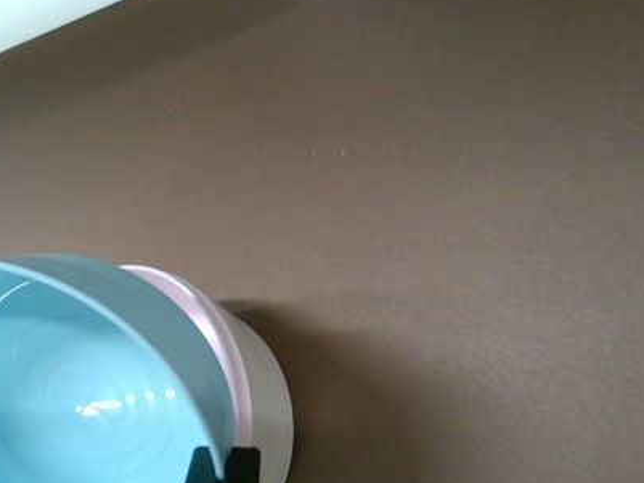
please estimate depth for pixel (411, 178)
That's 24.1 centimetres.
please estimate depth for pixel (553, 363)
That's 19.9 centimetres.
please estimate depth for pixel (445, 45)
That's 24.9 centimetres.
please estimate depth for pixel (4, 151)
That's 39.3 centimetres.
please estimate depth for pixel (143, 360)
That's 18.2 centimetres.
please estimate depth for pixel (444, 172)
That's 23.6 centimetres.
What's the camera's distance to pixel (224, 365)?
About 19.6 centimetres.
